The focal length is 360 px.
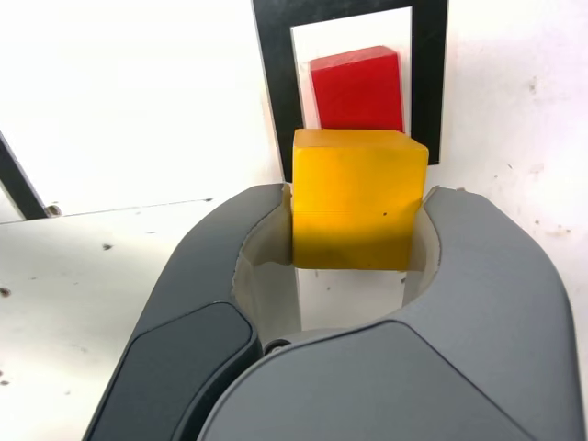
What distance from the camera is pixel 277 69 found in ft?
0.645

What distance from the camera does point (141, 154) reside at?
0.225 metres

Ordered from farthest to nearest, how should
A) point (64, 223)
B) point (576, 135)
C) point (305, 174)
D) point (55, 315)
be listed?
point (55, 315) → point (64, 223) → point (576, 135) → point (305, 174)

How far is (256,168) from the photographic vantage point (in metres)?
0.228

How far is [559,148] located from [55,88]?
0.983 ft

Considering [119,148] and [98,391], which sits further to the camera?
[98,391]

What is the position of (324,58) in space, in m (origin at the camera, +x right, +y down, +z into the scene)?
(0.017, -0.084, 0.185)

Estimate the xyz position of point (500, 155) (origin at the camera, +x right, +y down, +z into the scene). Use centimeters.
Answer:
(12.7, -4.0, 21.7)

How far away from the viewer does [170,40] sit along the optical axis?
0.191m

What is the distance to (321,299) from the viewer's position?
28.2cm

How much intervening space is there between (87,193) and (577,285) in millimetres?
358

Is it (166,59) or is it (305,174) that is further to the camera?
(166,59)

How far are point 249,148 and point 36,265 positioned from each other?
0.647ft

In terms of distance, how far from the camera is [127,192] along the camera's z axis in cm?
24.0

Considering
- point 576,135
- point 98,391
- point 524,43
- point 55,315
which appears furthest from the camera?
point 98,391

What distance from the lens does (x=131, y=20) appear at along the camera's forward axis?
187 millimetres

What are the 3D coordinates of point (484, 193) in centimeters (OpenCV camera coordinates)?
(12.5, -1.8, 23.0)

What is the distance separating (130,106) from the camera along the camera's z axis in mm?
210

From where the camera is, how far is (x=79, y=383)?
0.352 m

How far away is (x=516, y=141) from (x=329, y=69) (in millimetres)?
131

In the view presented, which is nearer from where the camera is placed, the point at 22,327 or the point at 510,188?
the point at 510,188

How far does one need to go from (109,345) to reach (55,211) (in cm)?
13.9

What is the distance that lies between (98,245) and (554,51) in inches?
12.21
